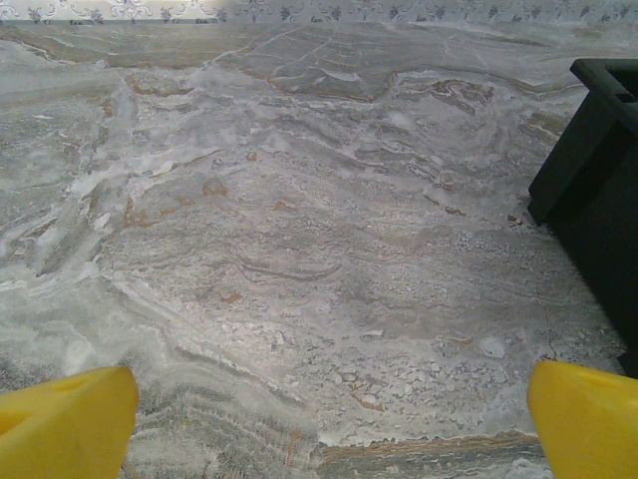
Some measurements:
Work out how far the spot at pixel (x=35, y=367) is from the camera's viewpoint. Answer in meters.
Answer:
about 0.16 meters
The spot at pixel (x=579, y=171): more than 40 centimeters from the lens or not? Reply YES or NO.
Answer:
NO
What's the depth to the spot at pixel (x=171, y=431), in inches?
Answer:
about 6 inches
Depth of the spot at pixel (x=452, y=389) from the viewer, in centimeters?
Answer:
about 16 centimeters
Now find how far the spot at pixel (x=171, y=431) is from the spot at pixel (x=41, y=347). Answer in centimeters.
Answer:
about 7 centimeters
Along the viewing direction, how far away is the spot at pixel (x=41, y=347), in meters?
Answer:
about 0.16 meters
